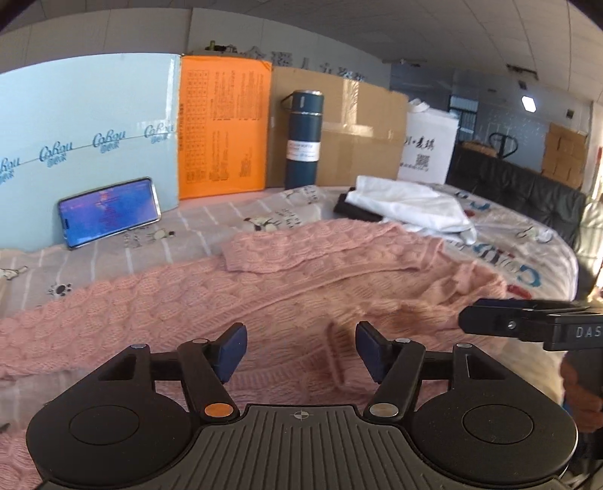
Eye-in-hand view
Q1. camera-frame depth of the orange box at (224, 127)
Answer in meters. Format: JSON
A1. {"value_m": 0.487}

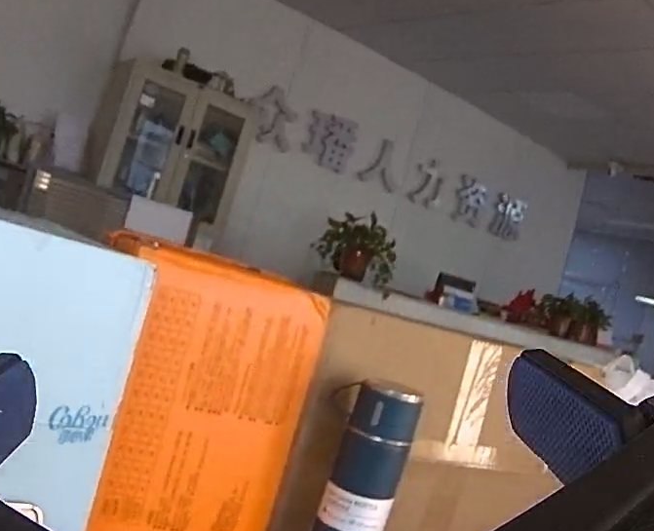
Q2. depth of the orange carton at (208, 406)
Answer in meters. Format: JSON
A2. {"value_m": 0.647}

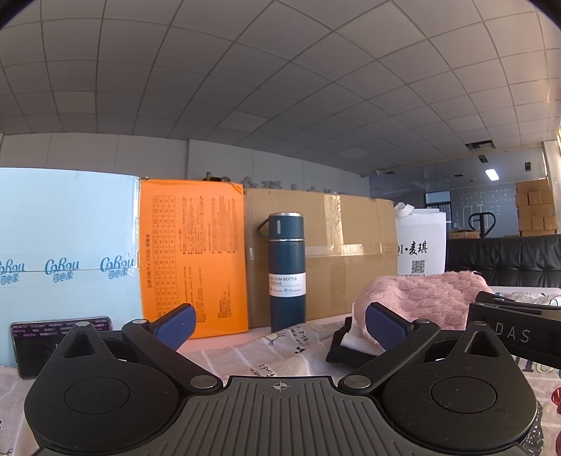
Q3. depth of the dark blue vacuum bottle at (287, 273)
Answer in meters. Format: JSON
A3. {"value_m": 0.441}

